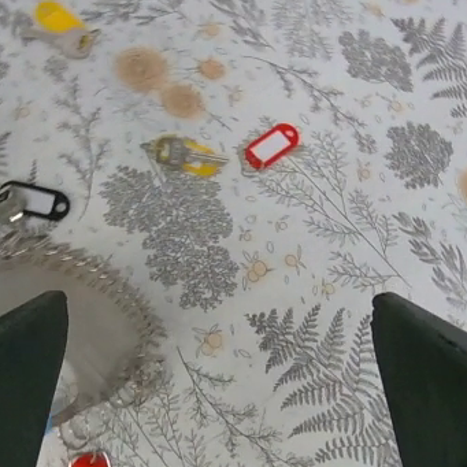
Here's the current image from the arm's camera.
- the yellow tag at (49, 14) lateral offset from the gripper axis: left by 13 cm
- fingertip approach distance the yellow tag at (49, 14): 31 cm
